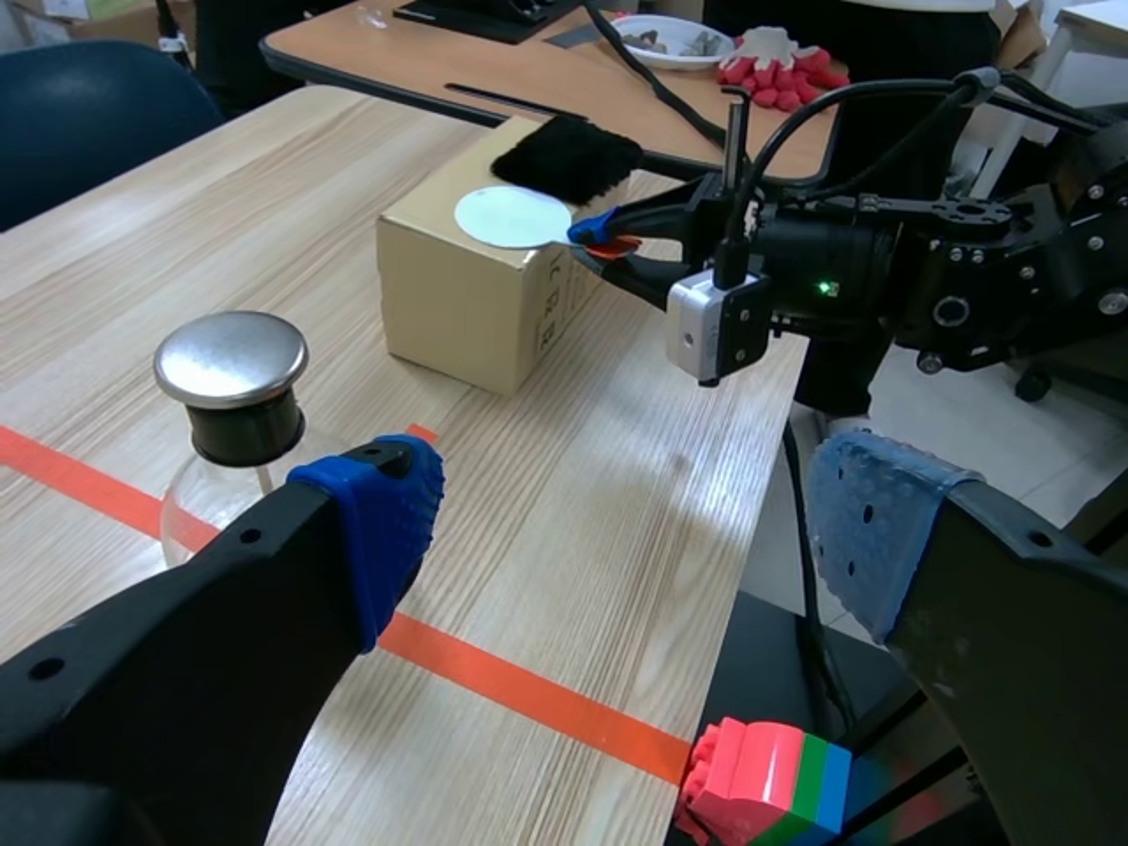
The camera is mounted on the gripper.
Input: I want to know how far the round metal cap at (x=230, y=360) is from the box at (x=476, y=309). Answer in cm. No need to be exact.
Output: The round metal cap at (x=230, y=360) and the box at (x=476, y=309) sit about 20 cm from each other.
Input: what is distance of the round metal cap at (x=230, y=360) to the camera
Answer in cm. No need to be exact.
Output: The z-distance from the camera to the round metal cap at (x=230, y=360) is 24 cm.
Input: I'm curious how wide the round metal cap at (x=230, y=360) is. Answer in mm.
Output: The physical width of the round metal cap at (x=230, y=360) comes out to 49 mm.
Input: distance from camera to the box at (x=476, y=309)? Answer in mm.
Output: Measured from the camera, the box at (x=476, y=309) is 417 mm away.
